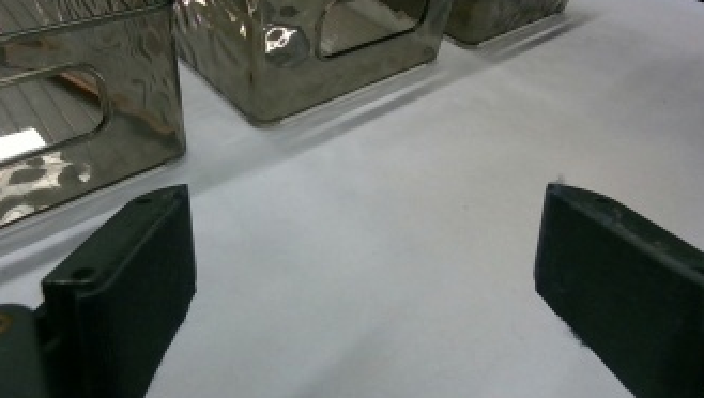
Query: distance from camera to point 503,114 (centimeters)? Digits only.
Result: 28.5
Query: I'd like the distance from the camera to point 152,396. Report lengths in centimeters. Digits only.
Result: 14.2
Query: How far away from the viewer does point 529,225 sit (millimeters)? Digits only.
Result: 219
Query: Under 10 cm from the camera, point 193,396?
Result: No.
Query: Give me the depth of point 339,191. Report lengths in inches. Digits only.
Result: 8.5
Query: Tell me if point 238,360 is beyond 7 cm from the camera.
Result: Yes.
